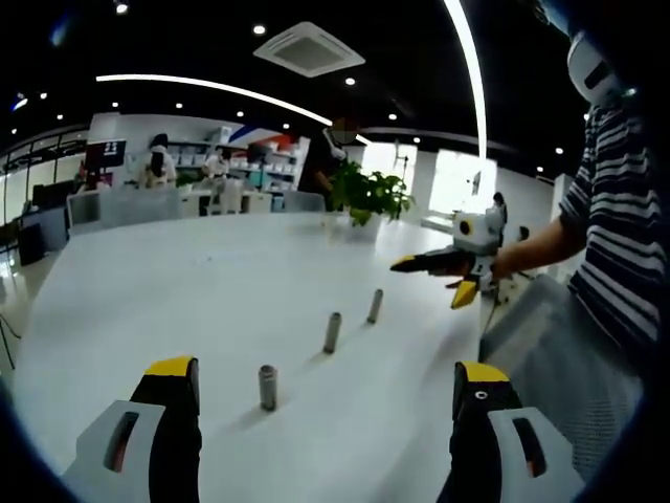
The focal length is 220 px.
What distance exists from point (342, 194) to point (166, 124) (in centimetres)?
489.3

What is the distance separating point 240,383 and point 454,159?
5.419 m

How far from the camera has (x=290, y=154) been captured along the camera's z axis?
516.2cm

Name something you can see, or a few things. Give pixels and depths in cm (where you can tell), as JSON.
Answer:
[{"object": "square ceiling vent", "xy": [309, 49]}, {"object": "potted plant", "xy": [369, 193], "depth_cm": 87.7}]

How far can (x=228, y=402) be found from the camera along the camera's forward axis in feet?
0.550

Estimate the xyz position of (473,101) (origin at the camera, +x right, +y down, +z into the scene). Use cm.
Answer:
(227.3, -255.1, 231.5)

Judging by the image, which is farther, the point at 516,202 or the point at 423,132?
the point at 423,132

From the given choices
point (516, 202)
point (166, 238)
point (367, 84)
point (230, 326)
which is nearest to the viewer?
point (230, 326)

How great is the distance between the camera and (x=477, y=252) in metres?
0.305

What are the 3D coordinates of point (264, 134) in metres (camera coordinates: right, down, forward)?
(-1.658, -3.081, 4.651)

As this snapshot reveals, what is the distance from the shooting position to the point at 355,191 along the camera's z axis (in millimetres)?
893

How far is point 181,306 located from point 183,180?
11.740 feet

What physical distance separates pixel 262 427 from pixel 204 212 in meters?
2.935

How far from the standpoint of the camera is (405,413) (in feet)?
0.606

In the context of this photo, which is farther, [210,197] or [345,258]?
[210,197]

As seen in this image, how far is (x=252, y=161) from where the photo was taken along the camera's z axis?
375.9cm

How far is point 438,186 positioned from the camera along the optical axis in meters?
4.457

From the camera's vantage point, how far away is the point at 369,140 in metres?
5.222
